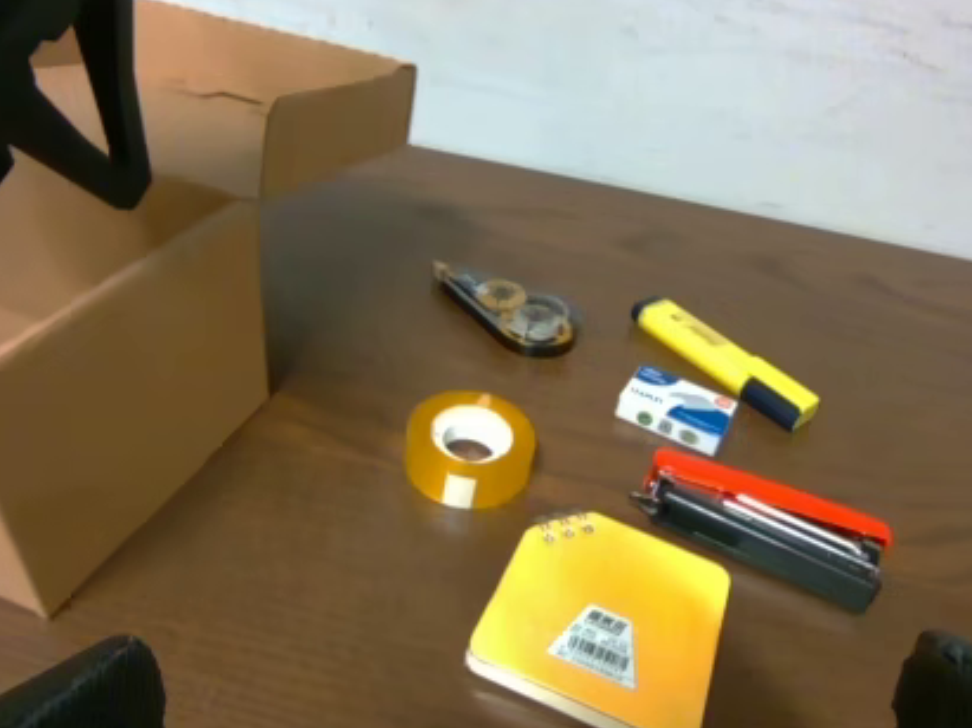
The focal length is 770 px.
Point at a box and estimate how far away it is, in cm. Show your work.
Pixel: (670, 405)
Edges: (627, 387), (727, 430)
Apparent size = √((727 - 627)² + (430 - 387)²) = 109 px
Real size ≈ 5.1 cm
Depth = focal length × real size / apparent size = 770 × 5.1 / 109 = 36.0 cm
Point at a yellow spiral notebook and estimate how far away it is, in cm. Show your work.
Pixel: (597, 634)
Edges: (503, 577), (710, 670)
Apparent size = √((710 - 503)² + (670 - 577)²) = 227 px
Real size ≈ 7.8 cm
Depth = focal length × real size / apparent size = 770 × 7.8 / 227 = 26.5 cm
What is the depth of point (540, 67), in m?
0.55
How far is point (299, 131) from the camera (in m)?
0.30
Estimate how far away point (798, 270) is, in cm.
52.8
